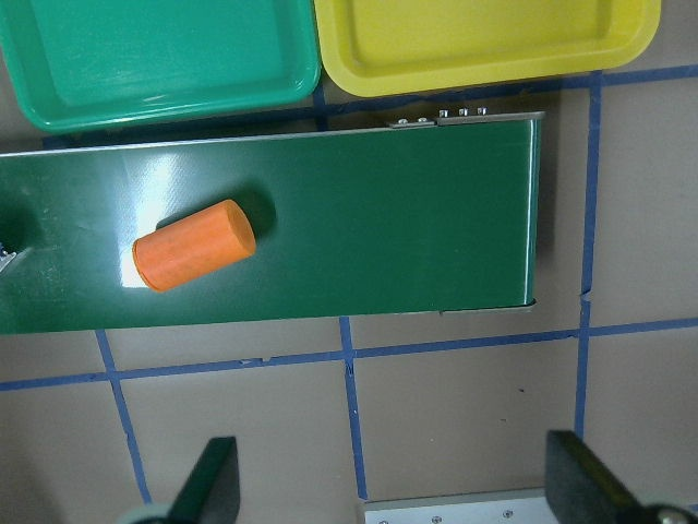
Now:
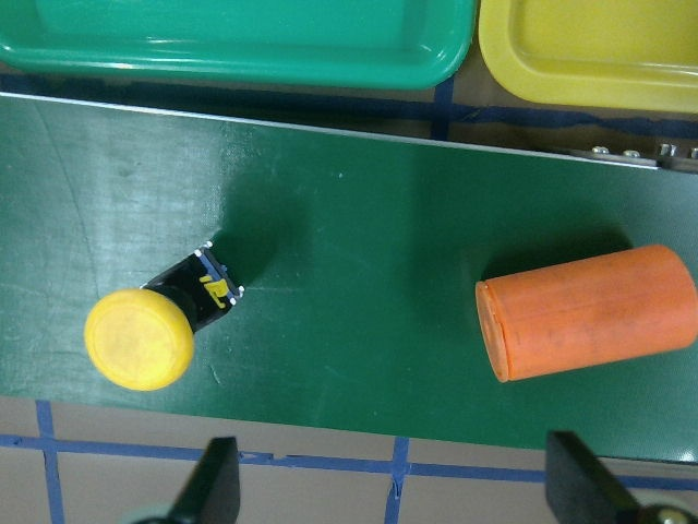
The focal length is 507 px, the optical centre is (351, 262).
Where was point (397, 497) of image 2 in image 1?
[351, 375]
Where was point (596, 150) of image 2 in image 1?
[399, 121]
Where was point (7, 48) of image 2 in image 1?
[47, 123]
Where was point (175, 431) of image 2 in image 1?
[194, 353]
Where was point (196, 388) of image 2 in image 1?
[194, 307]
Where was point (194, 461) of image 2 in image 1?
[212, 372]
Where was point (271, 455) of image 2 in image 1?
[261, 359]
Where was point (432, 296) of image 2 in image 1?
[321, 226]
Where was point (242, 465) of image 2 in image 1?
[244, 369]
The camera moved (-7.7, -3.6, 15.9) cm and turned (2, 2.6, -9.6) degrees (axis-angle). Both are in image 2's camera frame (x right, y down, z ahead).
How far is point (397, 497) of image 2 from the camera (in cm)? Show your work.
Match in image 1: (351, 375)
Lens distortion: small
Corrected for the turn = (351, 375) rotated by (-2, -2.6, 9.6) degrees = (307, 390)
Disparity in y = 390 - 497 = -107 px
Pixels from centre = 390 - 262 = 128 px
Depth = (focal length * move down - pixels from centre * move ahead) / disparity = (507 * (-3.6) - 128 * 15.9) / (-107) = (-1825.2 - 2035.2) / (-107) = -3860.4 / (-107) = 36.1 cm
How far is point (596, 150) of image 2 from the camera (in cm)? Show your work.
Match in image 1: (399, 121)
Lens distortion: small
Corrected for the turn = (399, 121) rotated by (-2, -2.6, 9.6) degrees = (397, 148)
Disparity in x = 397 - 596 = -199 px
Pixels from centre = 397 - 351 = 46 px
Depth = (focal length * move right - pixels from centre * move ahead) / disparity = (507 * (-7.7) - 46 * 15.9) / (-199) = (-3903.9 - 731.4) / (-199) = -4635.3 / (-199) = 23.3 cm
